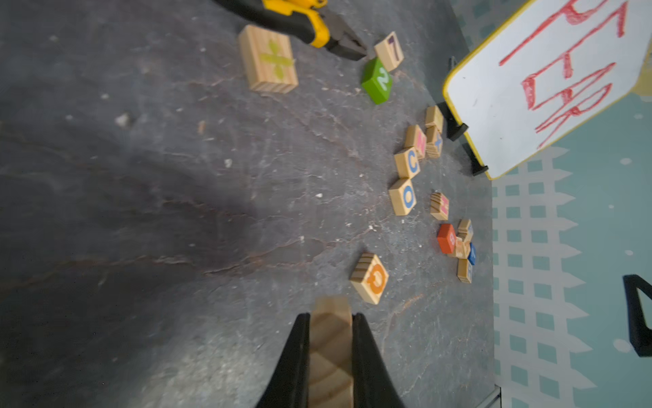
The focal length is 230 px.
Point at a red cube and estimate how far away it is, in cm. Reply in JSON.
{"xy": [447, 238], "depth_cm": 32.6}
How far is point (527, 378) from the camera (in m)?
0.520
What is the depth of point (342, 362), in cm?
8.3
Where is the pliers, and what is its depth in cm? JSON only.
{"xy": [302, 19], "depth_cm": 15.7}
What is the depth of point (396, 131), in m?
0.272
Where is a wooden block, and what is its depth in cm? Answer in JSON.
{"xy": [388, 48], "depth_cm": 24.5}
